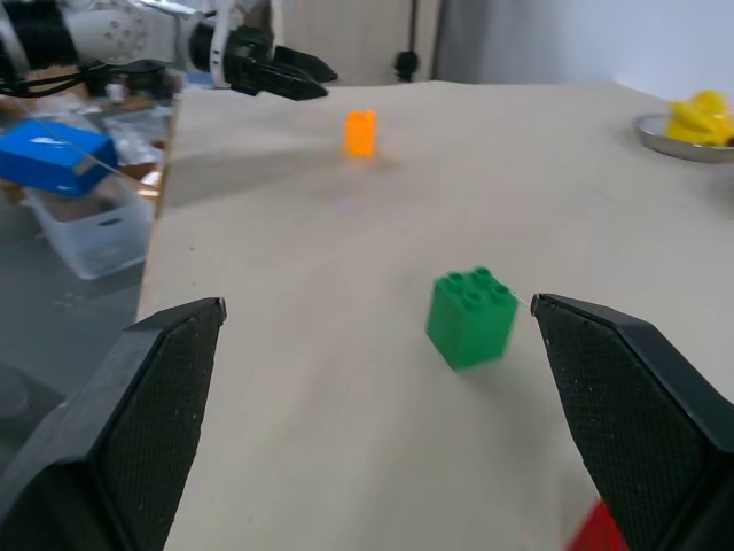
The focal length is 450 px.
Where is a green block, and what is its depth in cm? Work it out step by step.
Pixel: (473, 307)
Edge pixels: (430, 311), (510, 326)
Span in pixels = √((510 - 430)² + (326 - 311)²) = 81 px
Physical span ≈ 4.2 cm
Depth = focal length · physical span / span in pixels = 450 · 4.2 / 81 = 23.3 cm
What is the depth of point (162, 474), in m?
0.068
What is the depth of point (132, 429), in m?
0.061
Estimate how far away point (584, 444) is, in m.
0.082
